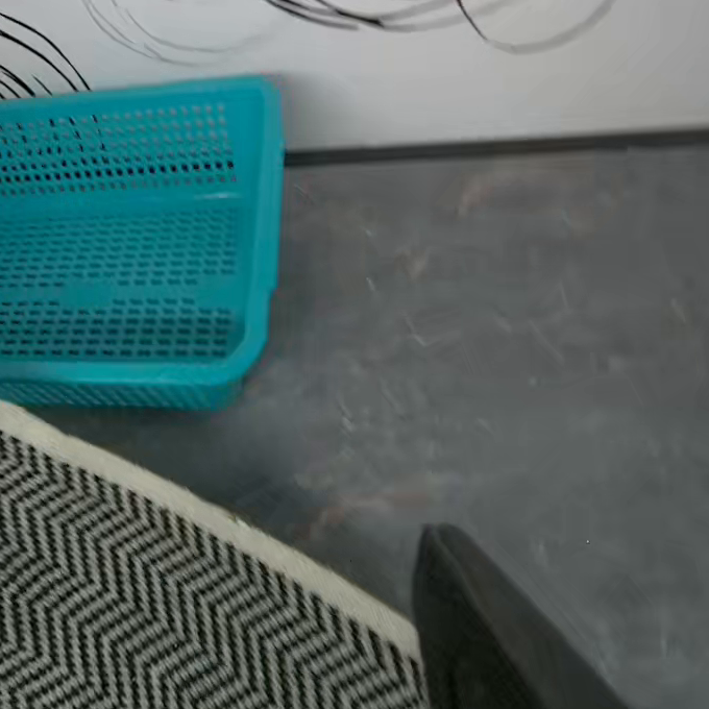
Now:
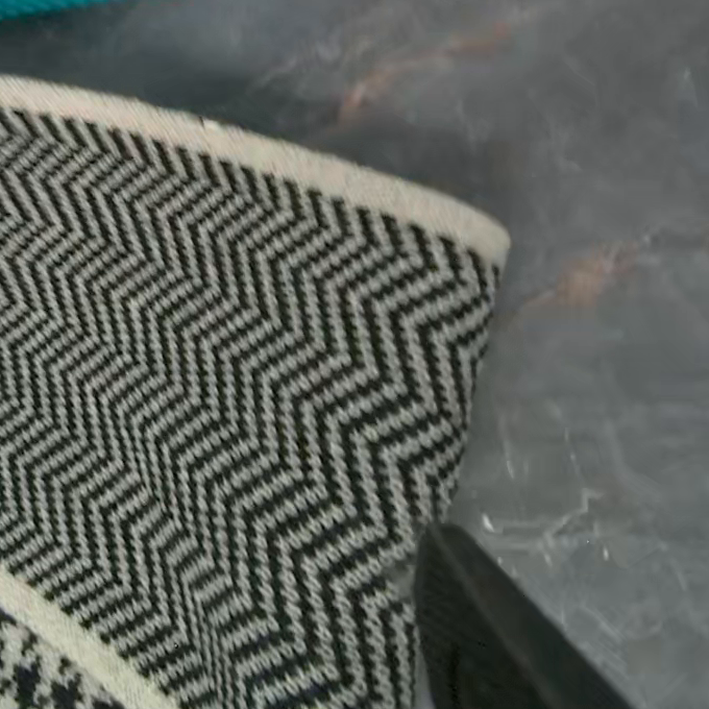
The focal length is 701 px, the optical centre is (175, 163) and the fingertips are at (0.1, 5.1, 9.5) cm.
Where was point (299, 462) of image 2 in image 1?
out of view
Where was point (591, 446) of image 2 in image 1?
out of view
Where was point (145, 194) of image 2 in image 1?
[176, 570]
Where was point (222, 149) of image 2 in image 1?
[245, 544]
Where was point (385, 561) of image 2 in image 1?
out of view
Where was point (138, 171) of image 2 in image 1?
[175, 549]
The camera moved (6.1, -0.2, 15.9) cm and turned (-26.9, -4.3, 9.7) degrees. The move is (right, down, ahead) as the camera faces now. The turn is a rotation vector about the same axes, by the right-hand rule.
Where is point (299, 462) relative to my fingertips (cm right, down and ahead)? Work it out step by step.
Match in image 1: out of view, so can't triangulate
Depth by eye ≈ 27.6 cm
Right of the camera ≈ 4.9 cm
Down from the camera ≈ 11.0 cm
Offset = (right, down, depth) - fingertips = (4.9, 11.0, 27.6) - (0.1, 5.1, 9.5) = (4.8, 5.9, 18.1) cm
Would closing now pinch that exact spot? no
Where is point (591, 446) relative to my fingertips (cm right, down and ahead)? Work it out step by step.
Match in image 1: out of view, so can't triangulate
Depth by eye ≈ 25.3 cm
Right of the camera ≈ 15.1 cm
Down from the camera ≈ 9.6 cm
Offset = (right, down, depth) - fingertips = (15.1, 9.6, 25.3) - (0.1, 5.1, 9.5) = (15.0, 4.5, 15.8) cm
Would closing now pinch that exact spot? no
